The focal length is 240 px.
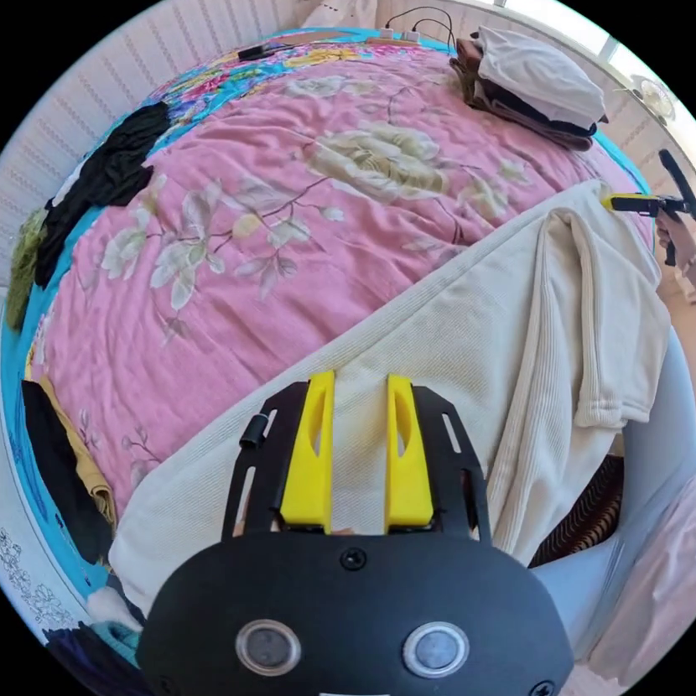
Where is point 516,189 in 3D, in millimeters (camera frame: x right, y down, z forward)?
(216, -218, 224)

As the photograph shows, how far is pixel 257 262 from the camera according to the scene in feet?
0.791

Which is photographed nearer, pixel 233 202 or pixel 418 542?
pixel 418 542

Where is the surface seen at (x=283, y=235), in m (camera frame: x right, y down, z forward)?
(-0.073, -0.128, 0.248)

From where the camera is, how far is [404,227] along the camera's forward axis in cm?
23.4

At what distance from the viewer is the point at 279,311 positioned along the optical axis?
227 mm

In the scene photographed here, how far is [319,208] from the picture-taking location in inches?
10.01

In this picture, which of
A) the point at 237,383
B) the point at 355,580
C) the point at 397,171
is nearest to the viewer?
the point at 355,580

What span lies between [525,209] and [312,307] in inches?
11.37

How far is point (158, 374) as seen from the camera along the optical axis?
0.216 meters

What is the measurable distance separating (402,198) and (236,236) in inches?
7.86

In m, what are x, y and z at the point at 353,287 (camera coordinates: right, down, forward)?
(0.005, -0.061, 0.232)

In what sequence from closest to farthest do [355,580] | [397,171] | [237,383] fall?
[355,580]
[237,383]
[397,171]

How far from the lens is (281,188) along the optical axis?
26.2cm

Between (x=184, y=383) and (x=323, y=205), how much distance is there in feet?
0.821

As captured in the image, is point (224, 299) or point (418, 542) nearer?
point (418, 542)

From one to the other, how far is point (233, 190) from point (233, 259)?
0.119 metres

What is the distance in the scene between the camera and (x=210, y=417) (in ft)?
0.671

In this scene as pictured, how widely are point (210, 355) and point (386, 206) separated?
0.252 meters

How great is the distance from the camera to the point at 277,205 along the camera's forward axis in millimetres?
257

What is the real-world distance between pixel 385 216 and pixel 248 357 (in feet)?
0.687

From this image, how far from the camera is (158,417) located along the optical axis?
8.06 inches
